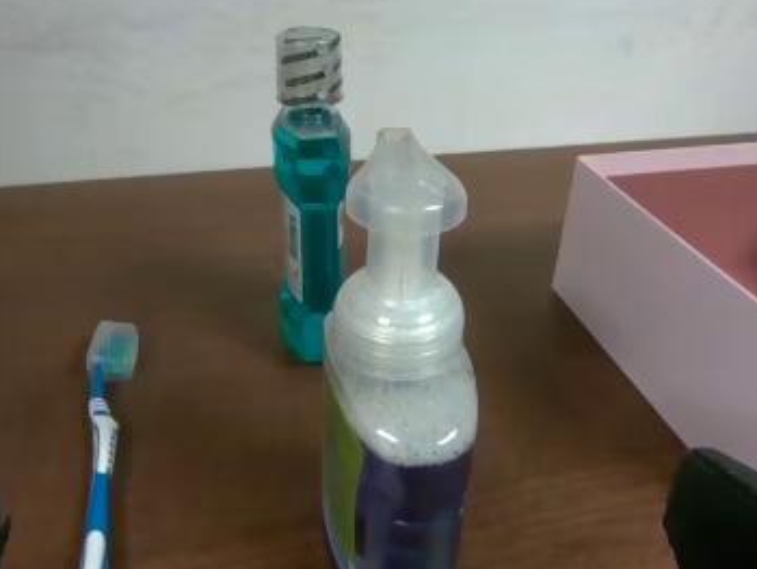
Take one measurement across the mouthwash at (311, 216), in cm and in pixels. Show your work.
True size: about 17.9 cm
Edges: (311, 29), (311, 362)
Size in pixels = 362 - 29 = 333 px
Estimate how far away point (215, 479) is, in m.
0.320
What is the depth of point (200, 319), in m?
0.432
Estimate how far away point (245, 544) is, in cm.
29.0
